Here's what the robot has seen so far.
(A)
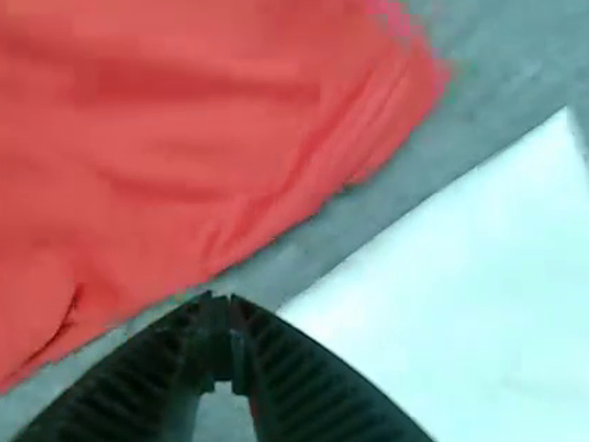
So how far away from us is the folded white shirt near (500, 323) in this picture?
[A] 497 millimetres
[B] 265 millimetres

B

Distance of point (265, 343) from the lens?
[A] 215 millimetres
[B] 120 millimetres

B

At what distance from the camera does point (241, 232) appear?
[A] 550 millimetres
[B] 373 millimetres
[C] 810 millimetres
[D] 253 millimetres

D

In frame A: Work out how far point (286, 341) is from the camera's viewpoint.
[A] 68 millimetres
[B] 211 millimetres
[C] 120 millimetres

C

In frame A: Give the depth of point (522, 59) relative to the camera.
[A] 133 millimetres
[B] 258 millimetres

B

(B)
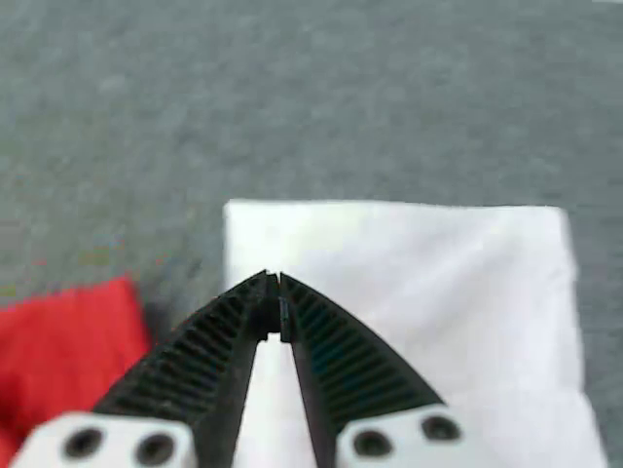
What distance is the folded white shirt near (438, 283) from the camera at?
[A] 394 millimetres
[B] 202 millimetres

B

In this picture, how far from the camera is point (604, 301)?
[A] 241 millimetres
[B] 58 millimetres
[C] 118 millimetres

A

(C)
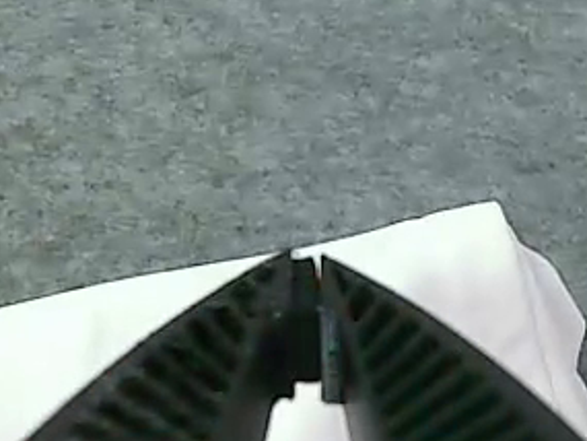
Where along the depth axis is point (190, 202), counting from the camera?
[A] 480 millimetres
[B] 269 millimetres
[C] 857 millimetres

B

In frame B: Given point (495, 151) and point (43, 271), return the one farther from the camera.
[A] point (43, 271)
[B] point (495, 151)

B

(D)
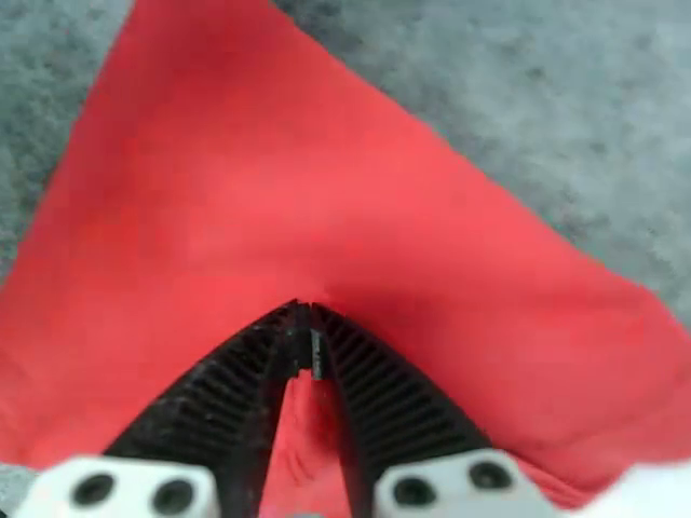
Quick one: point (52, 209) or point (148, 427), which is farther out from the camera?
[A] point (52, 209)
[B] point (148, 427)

A

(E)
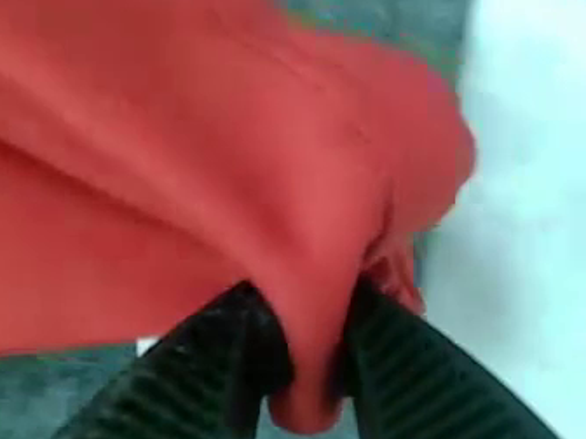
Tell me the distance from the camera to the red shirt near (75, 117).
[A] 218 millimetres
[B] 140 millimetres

B

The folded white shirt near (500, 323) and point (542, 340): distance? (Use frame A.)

24 millimetres

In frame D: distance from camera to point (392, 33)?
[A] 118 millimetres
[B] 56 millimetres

A

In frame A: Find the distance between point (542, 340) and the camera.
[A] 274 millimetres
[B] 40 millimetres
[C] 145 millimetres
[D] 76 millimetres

A

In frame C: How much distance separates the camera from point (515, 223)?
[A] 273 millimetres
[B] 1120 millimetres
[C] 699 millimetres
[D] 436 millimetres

A

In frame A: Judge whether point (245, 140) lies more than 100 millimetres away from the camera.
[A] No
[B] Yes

B

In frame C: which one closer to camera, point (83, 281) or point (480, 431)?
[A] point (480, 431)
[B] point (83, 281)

A

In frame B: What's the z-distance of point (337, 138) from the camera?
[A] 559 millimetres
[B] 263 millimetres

B

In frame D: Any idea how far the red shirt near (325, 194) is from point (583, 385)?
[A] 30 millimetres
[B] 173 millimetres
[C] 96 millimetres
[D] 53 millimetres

C

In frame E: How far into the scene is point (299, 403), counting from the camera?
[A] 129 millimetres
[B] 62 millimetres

A

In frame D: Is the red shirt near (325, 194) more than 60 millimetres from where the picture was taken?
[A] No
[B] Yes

B

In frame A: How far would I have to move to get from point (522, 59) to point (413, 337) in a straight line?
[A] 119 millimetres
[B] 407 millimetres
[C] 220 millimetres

A

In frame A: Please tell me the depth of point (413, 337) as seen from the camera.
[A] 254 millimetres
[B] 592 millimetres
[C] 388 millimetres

A

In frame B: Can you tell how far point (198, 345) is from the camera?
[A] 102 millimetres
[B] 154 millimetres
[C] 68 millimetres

A

